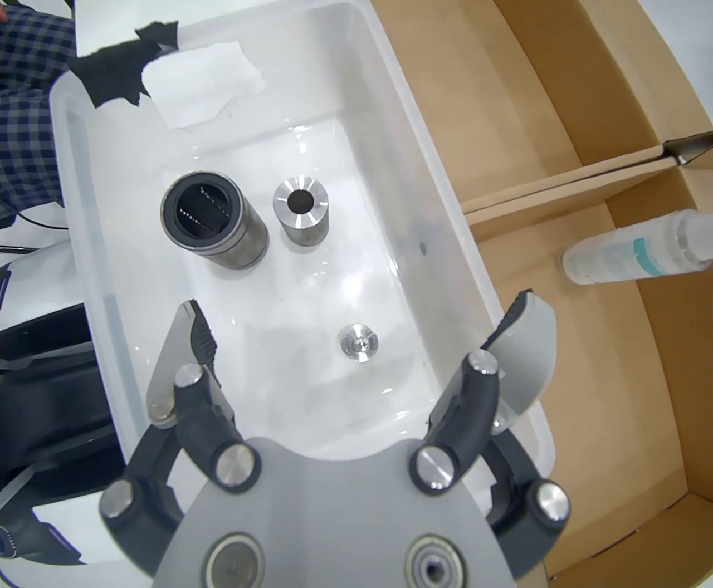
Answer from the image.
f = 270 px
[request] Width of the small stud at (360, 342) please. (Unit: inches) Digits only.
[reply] 1.4
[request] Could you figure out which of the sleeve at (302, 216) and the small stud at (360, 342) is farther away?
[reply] small stud
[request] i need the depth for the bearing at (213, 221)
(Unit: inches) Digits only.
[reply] 7.8
